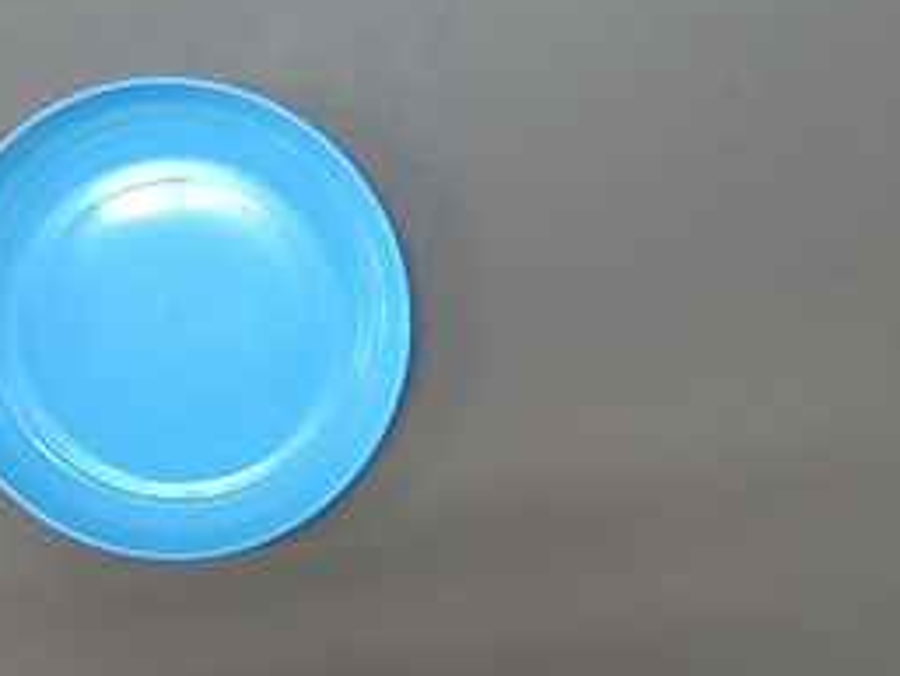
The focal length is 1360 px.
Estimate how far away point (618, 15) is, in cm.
55.2
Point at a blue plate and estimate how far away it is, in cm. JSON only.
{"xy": [166, 320], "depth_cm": 57.2}
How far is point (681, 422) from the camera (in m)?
0.57
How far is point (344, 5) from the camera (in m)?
0.56
